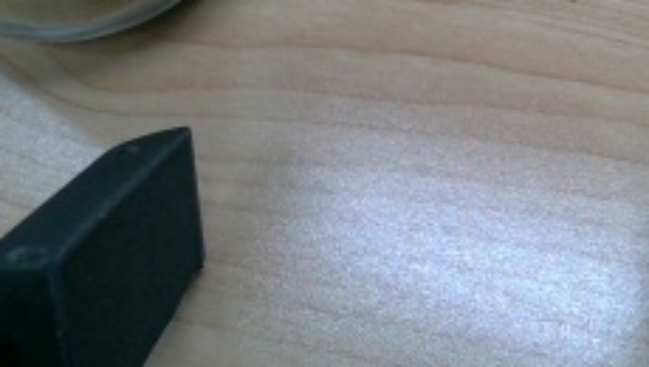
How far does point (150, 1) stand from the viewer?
11.4 cm

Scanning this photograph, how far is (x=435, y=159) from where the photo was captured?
109mm

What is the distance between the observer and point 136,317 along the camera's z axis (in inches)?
2.89

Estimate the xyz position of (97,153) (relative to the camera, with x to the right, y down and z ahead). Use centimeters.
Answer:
(-4.0, -0.6, 11.5)

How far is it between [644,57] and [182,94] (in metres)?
0.090

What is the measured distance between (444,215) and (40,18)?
0.078m

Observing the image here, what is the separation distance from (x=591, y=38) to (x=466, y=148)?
0.035m

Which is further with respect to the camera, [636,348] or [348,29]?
[348,29]

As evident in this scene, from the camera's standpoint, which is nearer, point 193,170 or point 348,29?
point 193,170

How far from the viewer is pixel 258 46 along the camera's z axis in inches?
4.79

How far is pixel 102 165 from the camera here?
78 millimetres

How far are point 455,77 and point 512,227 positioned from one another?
1.22 inches

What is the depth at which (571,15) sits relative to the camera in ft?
0.383

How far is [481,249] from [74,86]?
3.24 inches

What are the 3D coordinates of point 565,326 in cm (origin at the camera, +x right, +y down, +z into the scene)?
(3.8, 2.3, 9.6)

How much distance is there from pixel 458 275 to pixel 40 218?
6.2cm

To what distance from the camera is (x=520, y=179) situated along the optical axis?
10.5 cm

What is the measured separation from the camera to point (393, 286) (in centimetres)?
10.2

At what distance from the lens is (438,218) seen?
0.343 ft

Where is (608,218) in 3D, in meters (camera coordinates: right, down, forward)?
(0.049, 0.006, 0.101)

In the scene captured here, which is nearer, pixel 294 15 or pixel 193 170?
pixel 193 170
